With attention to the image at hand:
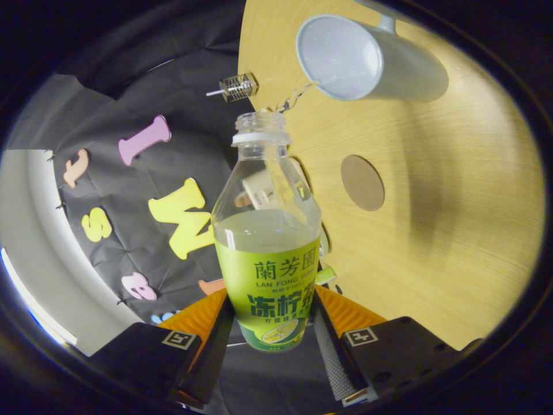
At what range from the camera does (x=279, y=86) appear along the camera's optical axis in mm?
401

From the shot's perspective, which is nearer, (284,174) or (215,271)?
(284,174)

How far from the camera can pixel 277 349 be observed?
4.26 inches

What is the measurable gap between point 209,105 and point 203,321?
0.833 m

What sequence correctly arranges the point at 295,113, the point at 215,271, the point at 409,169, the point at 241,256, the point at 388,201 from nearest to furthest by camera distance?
the point at 241,256 → the point at 409,169 → the point at 388,201 → the point at 295,113 → the point at 215,271

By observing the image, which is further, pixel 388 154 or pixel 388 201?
pixel 388 201

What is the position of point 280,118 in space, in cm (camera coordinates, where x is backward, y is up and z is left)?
(-9.4, 5.8, -0.2)

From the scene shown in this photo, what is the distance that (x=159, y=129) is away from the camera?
2.059 ft

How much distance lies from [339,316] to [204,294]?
3.171 feet

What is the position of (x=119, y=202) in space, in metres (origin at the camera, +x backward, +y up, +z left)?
(-0.667, 0.034, 0.773)

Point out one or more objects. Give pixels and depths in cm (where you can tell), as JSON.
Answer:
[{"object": "bottle", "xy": [267, 242], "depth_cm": 8.4}, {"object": "tabletop", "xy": [446, 230]}, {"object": "round coaster", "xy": [362, 183], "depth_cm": 32.4}, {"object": "cup", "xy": [360, 60]}]

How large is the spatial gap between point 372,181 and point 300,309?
0.881 ft

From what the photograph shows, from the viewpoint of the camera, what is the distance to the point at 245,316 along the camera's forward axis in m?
0.101

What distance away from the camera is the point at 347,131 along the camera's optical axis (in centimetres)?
28.2

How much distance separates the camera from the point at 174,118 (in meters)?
0.625

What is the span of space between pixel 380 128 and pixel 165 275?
1.066 meters

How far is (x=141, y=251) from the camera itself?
73.4 centimetres

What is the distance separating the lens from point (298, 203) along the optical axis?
0.093m
